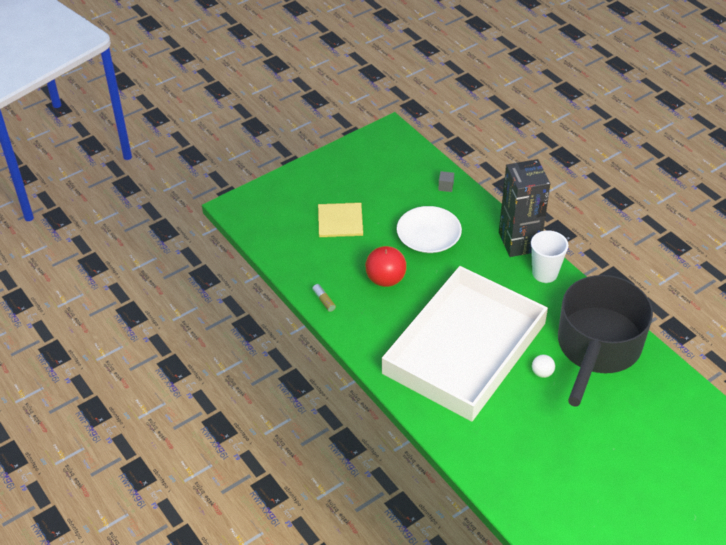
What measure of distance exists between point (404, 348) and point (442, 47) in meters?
2.081

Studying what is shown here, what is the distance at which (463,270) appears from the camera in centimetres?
232.0

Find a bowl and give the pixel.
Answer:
[429,229]

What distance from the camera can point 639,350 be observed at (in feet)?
7.198

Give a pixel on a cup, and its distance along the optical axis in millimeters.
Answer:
(547, 255), 2372 millimeters

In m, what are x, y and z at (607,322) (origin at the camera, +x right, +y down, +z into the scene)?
(0.482, 0.099, 2.281)

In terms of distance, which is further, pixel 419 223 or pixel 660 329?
pixel 660 329

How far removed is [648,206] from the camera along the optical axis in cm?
353.4

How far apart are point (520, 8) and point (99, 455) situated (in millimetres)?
2300

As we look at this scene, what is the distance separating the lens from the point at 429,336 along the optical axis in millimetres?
2263

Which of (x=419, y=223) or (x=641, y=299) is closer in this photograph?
(x=641, y=299)

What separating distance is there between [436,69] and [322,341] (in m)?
1.938

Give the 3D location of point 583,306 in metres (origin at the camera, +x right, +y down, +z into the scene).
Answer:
(0.439, 0.067, 2.298)

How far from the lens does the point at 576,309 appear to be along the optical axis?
229.5cm

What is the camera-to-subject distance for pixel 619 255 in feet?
11.136

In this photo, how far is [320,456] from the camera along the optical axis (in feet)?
9.623

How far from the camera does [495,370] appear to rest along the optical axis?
7.230 ft

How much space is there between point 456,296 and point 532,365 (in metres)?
0.236

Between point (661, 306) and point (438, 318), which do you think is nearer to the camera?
point (438, 318)
